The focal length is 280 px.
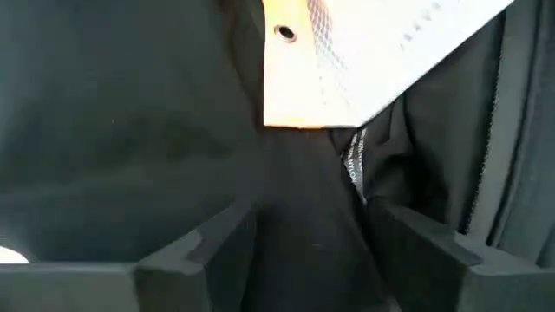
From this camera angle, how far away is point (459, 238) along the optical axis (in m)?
0.07

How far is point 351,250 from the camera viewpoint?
0.323 feet

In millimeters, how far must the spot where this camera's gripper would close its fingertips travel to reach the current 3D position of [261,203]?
18

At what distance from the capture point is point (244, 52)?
0.11 meters

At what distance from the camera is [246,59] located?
110 mm

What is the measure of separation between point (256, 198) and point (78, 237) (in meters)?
0.07

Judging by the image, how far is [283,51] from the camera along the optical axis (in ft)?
0.36

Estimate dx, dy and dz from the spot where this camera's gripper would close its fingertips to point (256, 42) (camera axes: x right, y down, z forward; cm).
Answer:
(-1.9, -6.4, 0.0)

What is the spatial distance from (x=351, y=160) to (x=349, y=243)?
0.097 feet

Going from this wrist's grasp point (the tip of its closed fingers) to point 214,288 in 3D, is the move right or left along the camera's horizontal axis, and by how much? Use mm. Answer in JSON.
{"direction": "left", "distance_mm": 24}

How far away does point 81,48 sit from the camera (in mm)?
112

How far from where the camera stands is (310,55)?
0.11 m

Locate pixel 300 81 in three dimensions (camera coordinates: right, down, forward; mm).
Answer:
(8, -30, 108)

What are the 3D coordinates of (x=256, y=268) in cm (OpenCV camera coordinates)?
(-0.8, 3.9, 9.9)

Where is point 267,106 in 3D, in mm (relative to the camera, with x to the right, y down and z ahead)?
(-5, -20, 107)

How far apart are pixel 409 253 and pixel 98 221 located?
10.5 centimetres

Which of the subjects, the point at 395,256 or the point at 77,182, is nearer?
the point at 395,256

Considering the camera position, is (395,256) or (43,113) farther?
(43,113)

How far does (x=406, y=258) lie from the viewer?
0.222 ft

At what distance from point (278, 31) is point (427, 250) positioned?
0.296ft

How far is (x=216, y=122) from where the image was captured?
0.11 meters

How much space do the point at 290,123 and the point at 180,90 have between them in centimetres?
4.5

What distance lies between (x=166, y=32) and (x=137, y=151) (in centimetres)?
4.9

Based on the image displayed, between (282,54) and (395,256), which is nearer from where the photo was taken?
(395,256)
